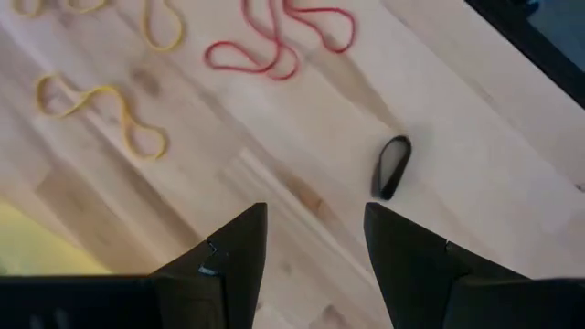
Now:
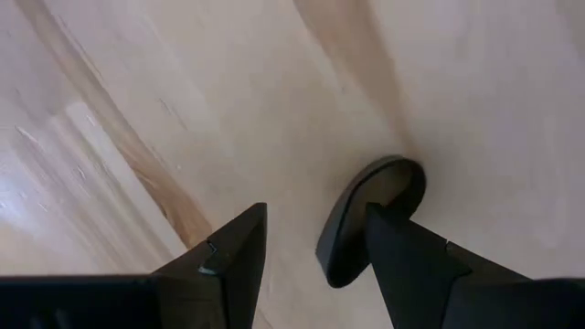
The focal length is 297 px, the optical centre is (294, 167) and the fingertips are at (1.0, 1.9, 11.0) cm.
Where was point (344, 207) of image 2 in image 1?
[377, 164]
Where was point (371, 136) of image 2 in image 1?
[379, 128]
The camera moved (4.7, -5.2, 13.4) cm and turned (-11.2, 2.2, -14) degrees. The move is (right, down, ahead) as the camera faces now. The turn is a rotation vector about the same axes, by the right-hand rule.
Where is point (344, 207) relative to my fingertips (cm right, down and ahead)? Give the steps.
Same point in image 1: (377, 164)
Lens distortion: small
Without the rotation = (377, 164) rotated by (11.2, -2.2, 14) degrees = (371, 125)
Shift in y = 125 − 207 = -82 px
Pixels from centre = 125 − 167 = -42 px
Depth = (focal length × move down − pixels from centre × move ahead) ÷ shift = (297 × (-5.2) − (-42) × 13.4) ÷ (-82) = (-1544.4 − (-562.8)) ÷ (-82) = -981.6 ÷ (-82) = 12.0 cm
Right of the camera = (x − centre x) × depth ÷ focal length = (344 − 294) × 12.0 ÷ 297 = 2.0 cm
Down from the camera = (y − centre y) × depth ÷ focal length = (207 − 167) × 12.0 ÷ 297 = 1.6 cm
Offset = (right, down, depth) − fingertips = (2.0, 1.6, 12.0) − (1.0, 1.9, 11.0) = (1.0, -0.3, 1.0) cm
Would the fingertips close on that exact spot? maybe
